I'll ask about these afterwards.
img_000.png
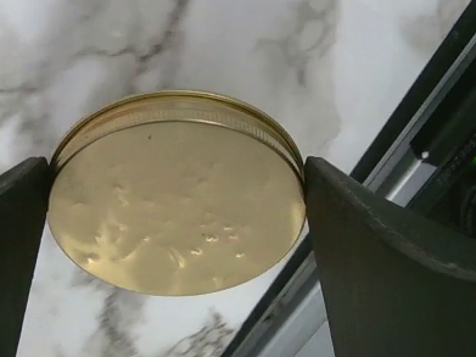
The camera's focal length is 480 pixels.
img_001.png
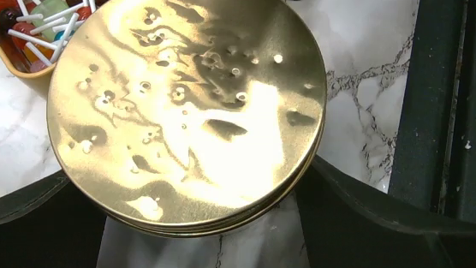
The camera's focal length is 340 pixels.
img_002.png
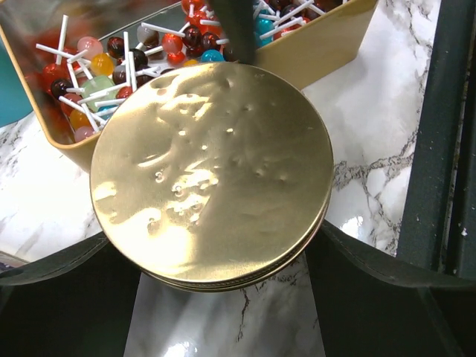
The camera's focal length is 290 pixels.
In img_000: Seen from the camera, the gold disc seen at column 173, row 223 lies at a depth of 146 mm.
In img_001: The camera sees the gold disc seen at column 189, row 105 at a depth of 93 mm.
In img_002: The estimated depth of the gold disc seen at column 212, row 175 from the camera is 94 mm.
